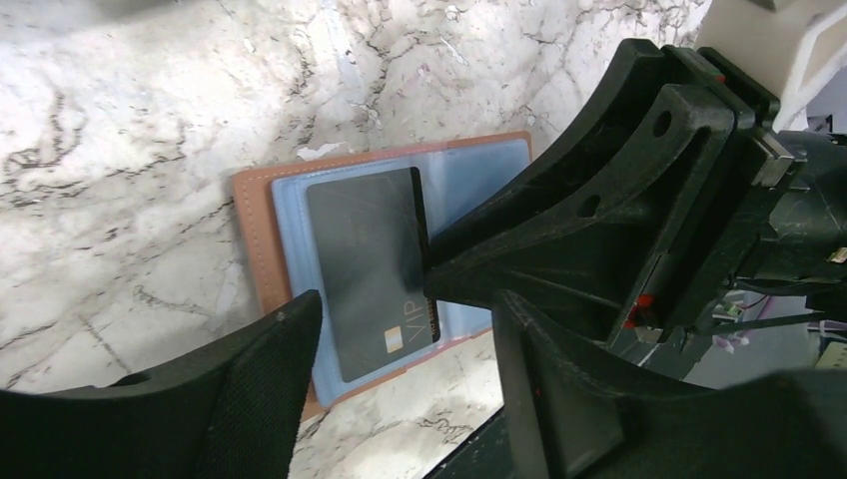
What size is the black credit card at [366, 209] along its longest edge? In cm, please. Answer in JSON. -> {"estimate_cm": 8}
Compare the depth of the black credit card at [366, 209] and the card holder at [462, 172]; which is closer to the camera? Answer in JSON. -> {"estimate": "black credit card"}
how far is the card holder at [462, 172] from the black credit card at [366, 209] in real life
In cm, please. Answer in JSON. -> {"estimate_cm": 6}
